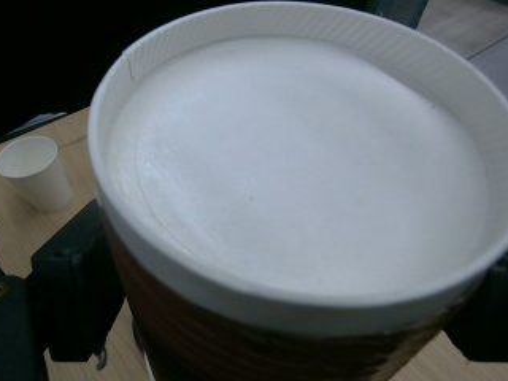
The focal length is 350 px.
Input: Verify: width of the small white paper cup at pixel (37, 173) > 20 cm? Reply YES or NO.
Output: NO
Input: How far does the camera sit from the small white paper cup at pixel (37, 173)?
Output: About 431 mm.
